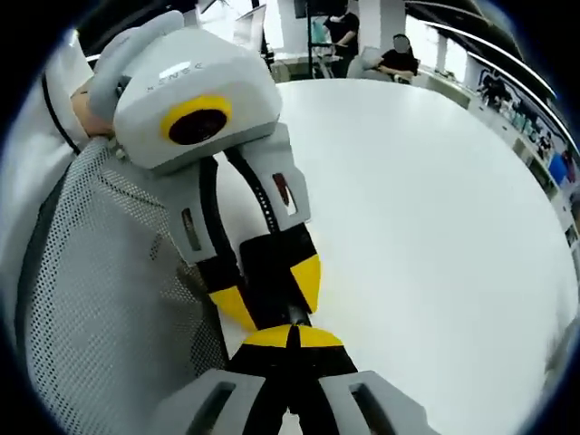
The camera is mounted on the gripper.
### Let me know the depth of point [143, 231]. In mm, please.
The depth is 188mm.

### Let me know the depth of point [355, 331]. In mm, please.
The depth is 138mm.

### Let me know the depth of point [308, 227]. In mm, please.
The depth is 196mm.

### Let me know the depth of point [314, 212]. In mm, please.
The depth is 205mm.

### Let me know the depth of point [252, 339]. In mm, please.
The depth is 87mm.

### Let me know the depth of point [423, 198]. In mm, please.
The depth is 205mm.

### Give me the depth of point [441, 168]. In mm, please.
Estimated at 238mm.

